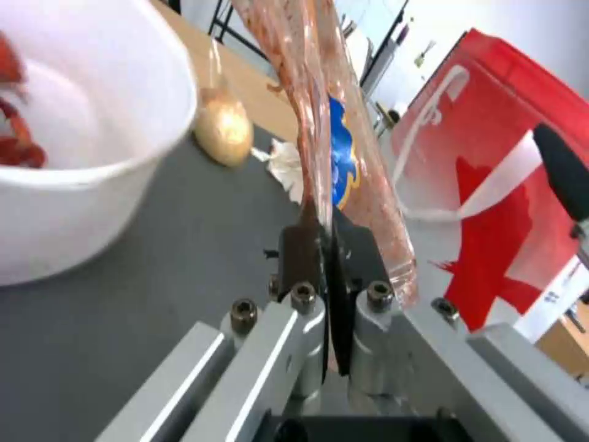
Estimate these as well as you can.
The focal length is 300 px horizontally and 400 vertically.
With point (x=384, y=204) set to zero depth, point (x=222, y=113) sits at 0.186 m.
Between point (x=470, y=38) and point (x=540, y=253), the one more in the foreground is point (x=540, y=253).
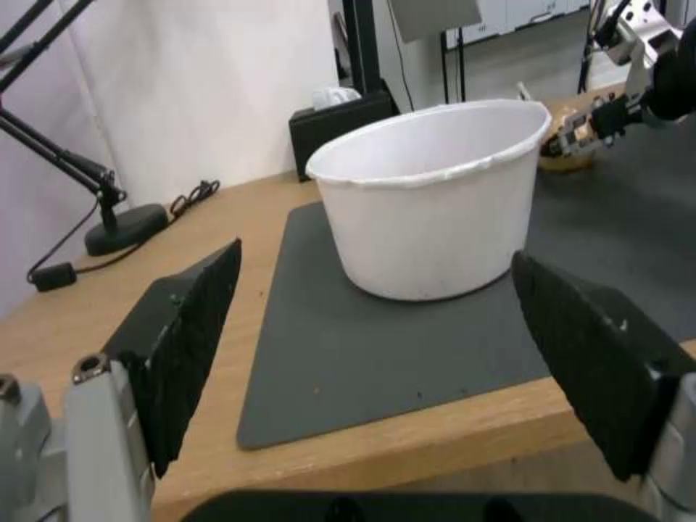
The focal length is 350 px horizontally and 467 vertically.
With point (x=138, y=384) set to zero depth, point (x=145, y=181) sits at 0.748 m.
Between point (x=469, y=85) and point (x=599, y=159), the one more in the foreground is point (x=599, y=159).
